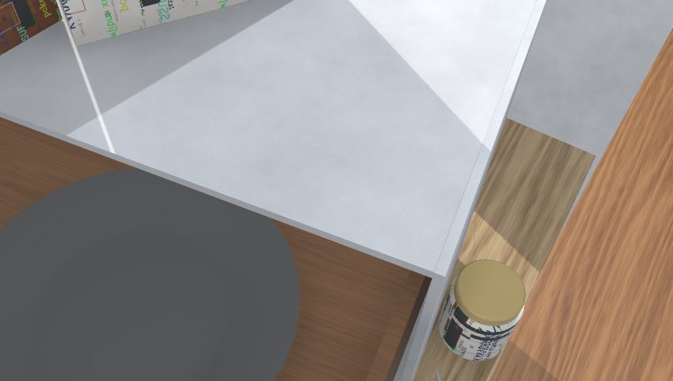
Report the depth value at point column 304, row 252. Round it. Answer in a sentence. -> The depth is 47 centimetres.
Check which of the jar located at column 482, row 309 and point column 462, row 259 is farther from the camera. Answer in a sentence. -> Point column 462, row 259 is more distant.
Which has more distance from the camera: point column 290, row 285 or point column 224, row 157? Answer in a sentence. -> Point column 290, row 285 is more distant.
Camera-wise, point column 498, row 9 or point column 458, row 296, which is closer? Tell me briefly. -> Closer: point column 498, row 9
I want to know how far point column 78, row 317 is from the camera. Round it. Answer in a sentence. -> It's roughly 43 centimetres from the lens.
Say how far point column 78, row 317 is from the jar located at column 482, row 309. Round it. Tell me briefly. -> Close to 39 centimetres.
